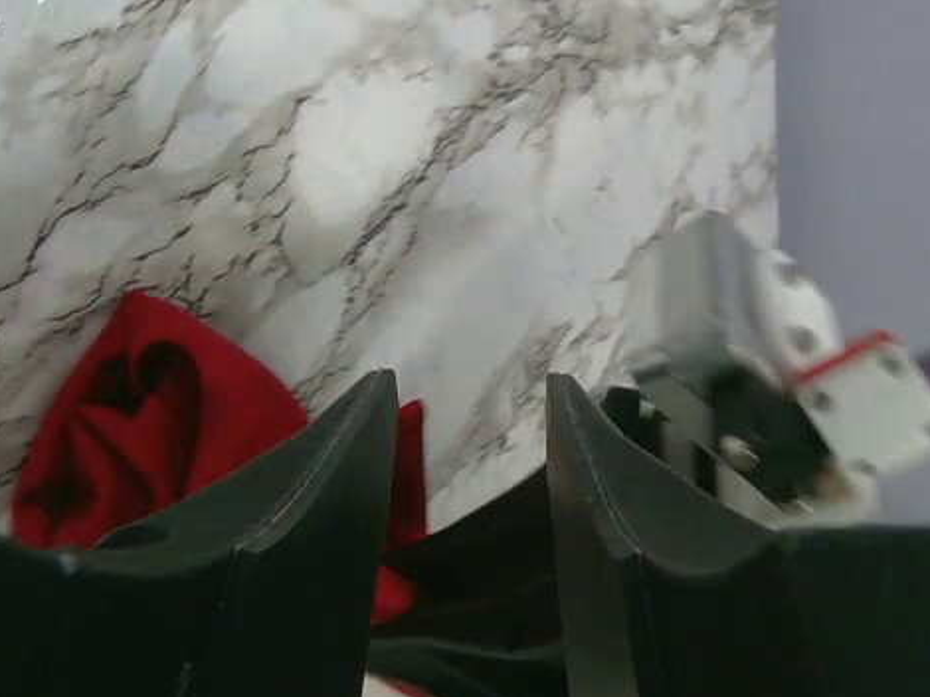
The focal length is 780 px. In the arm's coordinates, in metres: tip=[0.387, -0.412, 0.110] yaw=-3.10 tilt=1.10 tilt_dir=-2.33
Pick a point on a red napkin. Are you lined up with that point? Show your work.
Red napkin: at (165, 408)
Going straight down, the gripper lands at: (230, 332)
Error right in the image ≈ -0.017 m
Error up in the image ≈ -0.016 m
Image right, in the arm's axes = (cos(yaw), sin(yaw)) = (cos(-3.10), sin(-3.10)) = (-0.999, -0.042)
Image up, in the arm's axes = (-sin(yaw), cos(yaw)) = (0.042, -0.999)
Move = error right · image right + error up · image up = -0.017 · (-0.999, -0.042) + (-0.016) · (0.042, -0.999) = (0.016, 0.017) m
Goal = tip + move = (0.387, -0.412) + (0.016, 0.017) = (0.403, -0.395) m
Length of the move = √(0.016² + 0.017²) = 0.023 m
Lined up (within 0.02 m)? 0.023 ≥ 0.02, so no
